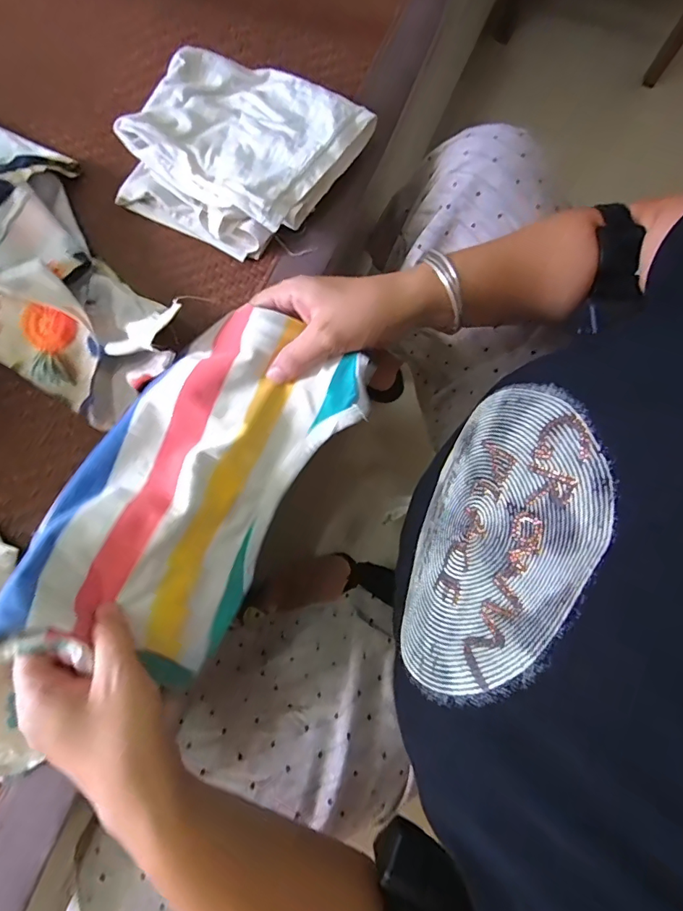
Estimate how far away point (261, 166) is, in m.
0.412
